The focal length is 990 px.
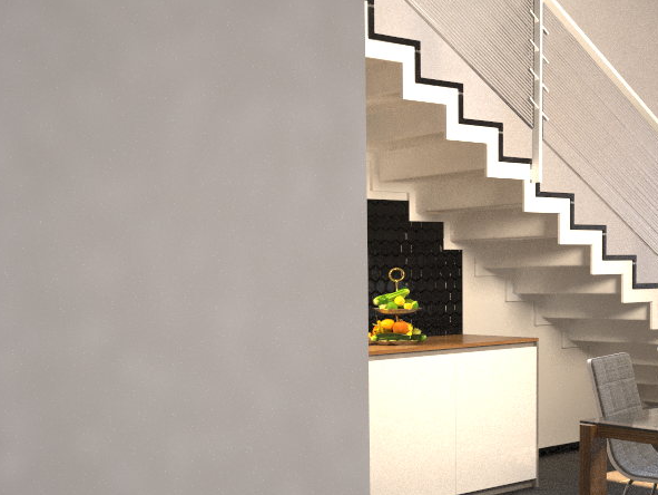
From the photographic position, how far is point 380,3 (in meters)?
5.94

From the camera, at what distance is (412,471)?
5.17m

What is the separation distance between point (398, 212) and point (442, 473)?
5.20ft

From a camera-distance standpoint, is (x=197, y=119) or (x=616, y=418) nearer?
(x=197, y=119)

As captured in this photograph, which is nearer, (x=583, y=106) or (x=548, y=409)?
(x=583, y=106)

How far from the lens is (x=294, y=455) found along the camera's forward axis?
38 centimetres

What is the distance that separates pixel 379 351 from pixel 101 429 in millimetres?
4749

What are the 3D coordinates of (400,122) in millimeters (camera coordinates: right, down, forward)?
(370, -650, 5311)

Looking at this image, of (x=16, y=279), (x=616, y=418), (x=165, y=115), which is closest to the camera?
(x=16, y=279)

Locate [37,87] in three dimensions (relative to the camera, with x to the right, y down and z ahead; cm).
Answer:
(-9, -5, 32)

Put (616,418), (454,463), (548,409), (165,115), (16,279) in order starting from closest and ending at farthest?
1. (16,279)
2. (165,115)
3. (616,418)
4. (454,463)
5. (548,409)

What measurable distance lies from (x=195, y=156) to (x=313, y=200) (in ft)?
0.18

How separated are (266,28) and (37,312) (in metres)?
0.14

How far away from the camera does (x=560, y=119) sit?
17.9ft

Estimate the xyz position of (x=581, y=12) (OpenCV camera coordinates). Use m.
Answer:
(1.74, -1.60, 7.14)

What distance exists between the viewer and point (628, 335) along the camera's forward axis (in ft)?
21.6

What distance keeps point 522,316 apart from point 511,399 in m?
1.12

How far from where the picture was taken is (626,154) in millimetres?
5827

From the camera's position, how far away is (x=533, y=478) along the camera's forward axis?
5.82 meters

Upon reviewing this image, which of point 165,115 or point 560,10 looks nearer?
point 165,115

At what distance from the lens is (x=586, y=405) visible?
712cm

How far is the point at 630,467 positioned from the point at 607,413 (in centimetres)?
24

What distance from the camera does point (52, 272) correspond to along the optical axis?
0.32m
